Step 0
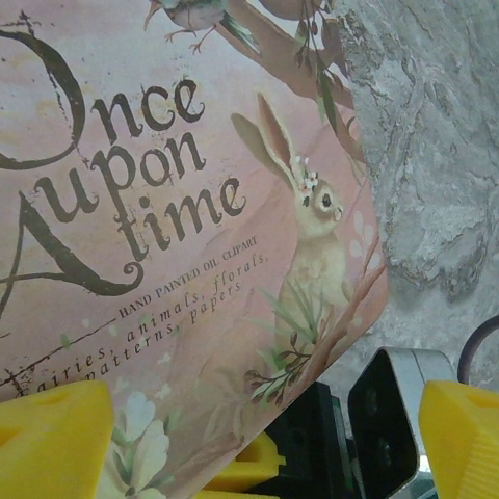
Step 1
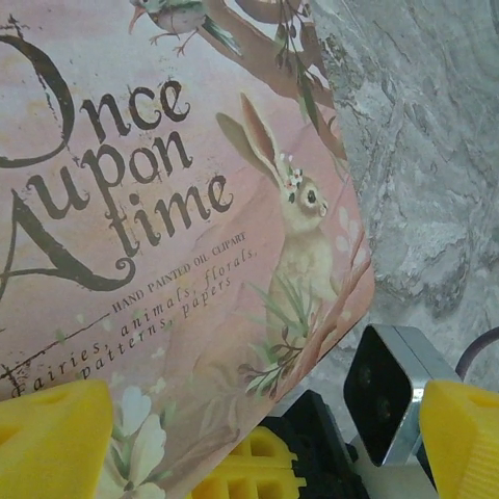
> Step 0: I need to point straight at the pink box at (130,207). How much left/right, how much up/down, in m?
Left 0.032 m, then up 0.039 m.
